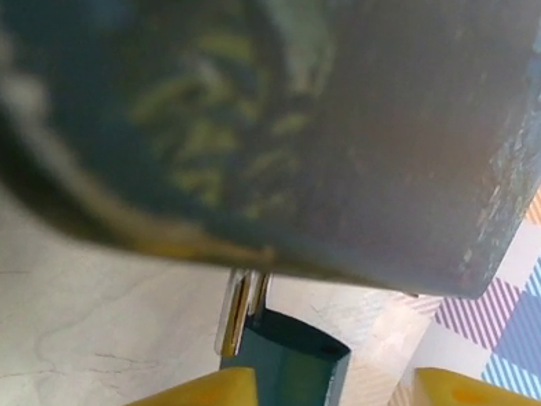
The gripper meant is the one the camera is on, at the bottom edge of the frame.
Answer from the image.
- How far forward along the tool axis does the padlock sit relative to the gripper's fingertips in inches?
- 0.3 in.
